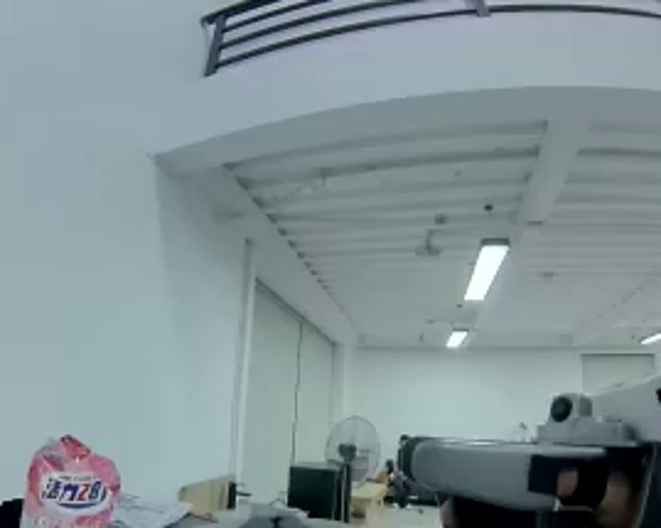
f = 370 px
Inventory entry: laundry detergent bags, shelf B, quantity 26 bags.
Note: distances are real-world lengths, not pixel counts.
Input: Please estimate how far the spot at <544, 131> lies from the spot at <534, 325>. Roughly is fine.
Output: 11 feet.
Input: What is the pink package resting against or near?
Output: The pink package is near a plain white wall.
Input: depth of the spot at <445, 406>
Roughly is fine.
Output: 16 feet.
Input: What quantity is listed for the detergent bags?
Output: The listed quantity is 26 bags.
Input: the bag at <72, 504> further than 1 foot from cam
Output: Yes.
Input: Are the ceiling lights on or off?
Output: The ceiling lights are on.
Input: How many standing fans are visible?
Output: There is one standing fan.
